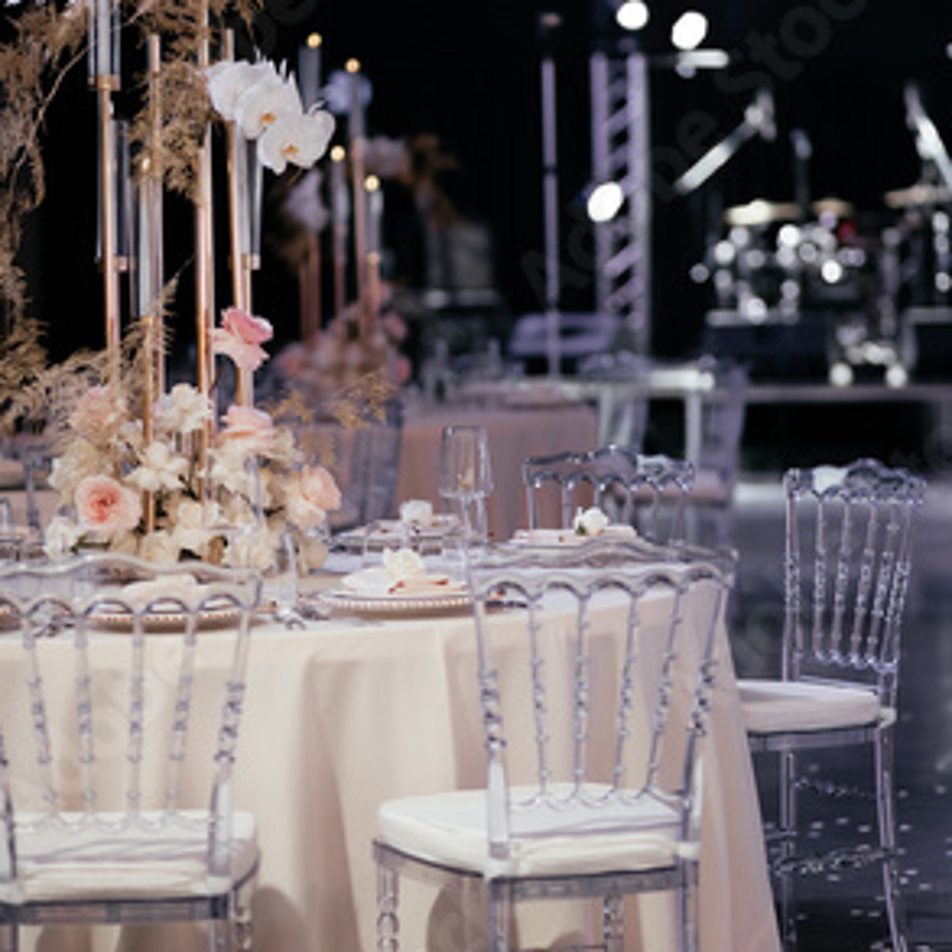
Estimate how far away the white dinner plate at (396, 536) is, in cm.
475.4
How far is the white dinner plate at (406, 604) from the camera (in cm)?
421.1
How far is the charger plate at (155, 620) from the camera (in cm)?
411.3
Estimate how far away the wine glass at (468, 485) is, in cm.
462.9
